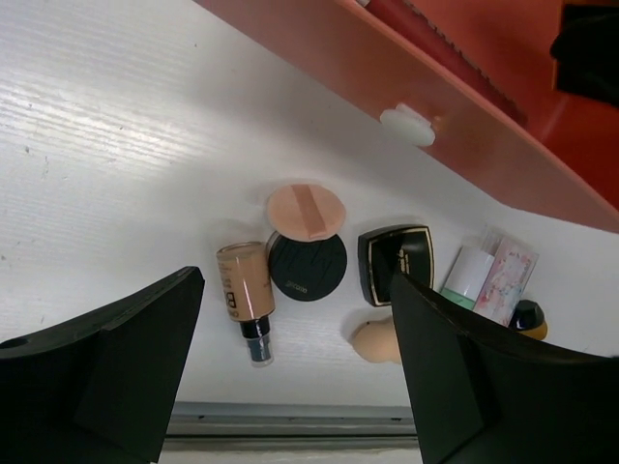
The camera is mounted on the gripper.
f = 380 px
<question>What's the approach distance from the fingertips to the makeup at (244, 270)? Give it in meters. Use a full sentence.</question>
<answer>In the gripper's forward direction, the gap from the tips to the makeup at (244, 270) measures 0.071 meters.</answer>
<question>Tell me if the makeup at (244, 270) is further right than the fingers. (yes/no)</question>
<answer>No</answer>
